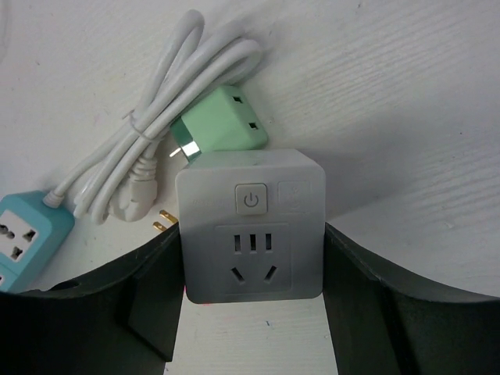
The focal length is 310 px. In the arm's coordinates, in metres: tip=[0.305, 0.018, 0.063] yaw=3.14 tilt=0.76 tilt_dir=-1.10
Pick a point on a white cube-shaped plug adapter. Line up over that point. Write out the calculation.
White cube-shaped plug adapter: at (252, 205)
Where the gripper would land: (253, 229)
Error right in the image ≈ 0.011 m
Error up in the image ≈ 0.019 m
Image right, in the arm's axes = (cos(yaw), sin(yaw)) = (cos(3.14), sin(3.14)) = (-1.000, 0.002)
Image up, in the arm's axes = (-sin(yaw), cos(yaw)) = (-0.002, -1.000)
Move = error right × image right + error up × image up = 0.011 × (-1.000, 0.002) + 0.019 × (-0.002, -1.000) = (-0.011, -0.019) m
Target = tip + move = (0.305, 0.018) + (-0.011, -0.019) = (0.294, -0.001) m
Distance to move = √((-0.011)² + (-0.019)²) = 0.022 m
Lined up to begin with (within 0.02 m)? 0.022 ≥ 0.02, so no
